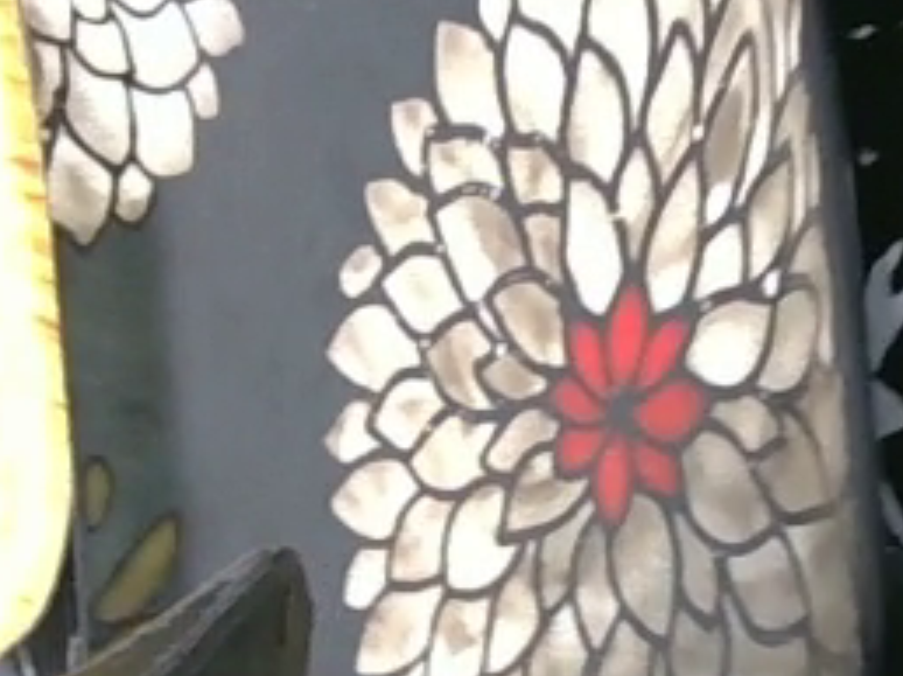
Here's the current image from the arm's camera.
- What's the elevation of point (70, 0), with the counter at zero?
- Its height is 19 millimeters.
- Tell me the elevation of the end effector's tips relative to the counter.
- I'd estimate 28 millimeters.
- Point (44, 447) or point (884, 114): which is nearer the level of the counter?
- Point (884, 114) is lower.
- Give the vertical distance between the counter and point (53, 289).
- It's 19 millimeters up.
